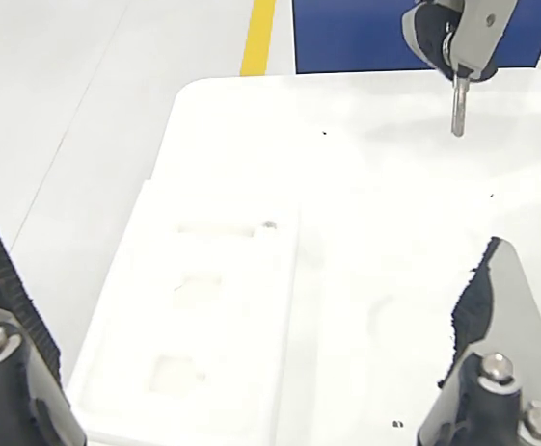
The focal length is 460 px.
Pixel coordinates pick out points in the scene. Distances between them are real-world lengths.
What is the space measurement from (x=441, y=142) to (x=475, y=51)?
40.9cm

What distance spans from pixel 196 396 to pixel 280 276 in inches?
5.64

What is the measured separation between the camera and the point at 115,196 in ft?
4.671

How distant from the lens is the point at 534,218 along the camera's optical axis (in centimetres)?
54.9

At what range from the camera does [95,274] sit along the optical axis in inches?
49.63

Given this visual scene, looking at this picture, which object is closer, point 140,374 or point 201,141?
point 140,374

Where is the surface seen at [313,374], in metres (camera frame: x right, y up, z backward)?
(0.043, -0.149, -0.459)

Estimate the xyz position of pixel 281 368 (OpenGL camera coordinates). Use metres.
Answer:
(0.009, -0.132, -0.422)

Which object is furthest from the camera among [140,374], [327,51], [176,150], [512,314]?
[327,51]

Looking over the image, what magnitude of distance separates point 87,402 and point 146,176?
1.117 meters

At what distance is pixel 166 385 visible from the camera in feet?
1.405

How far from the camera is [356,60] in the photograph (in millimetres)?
795

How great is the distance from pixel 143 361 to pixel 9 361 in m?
0.386

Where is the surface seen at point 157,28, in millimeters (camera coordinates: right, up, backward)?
(-495, 856, -1984)

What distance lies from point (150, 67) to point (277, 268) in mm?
1563

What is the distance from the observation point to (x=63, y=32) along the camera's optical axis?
2.049 meters

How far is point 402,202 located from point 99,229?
3.355 ft

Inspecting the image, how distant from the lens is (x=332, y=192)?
0.597 metres

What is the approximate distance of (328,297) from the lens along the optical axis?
20.00 inches

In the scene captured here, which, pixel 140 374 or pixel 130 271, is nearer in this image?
pixel 140 374

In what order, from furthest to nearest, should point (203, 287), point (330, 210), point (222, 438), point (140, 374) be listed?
point (330, 210) > point (203, 287) > point (140, 374) > point (222, 438)

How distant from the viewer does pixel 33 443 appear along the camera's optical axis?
7.1 centimetres

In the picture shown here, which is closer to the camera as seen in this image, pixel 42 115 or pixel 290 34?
pixel 42 115
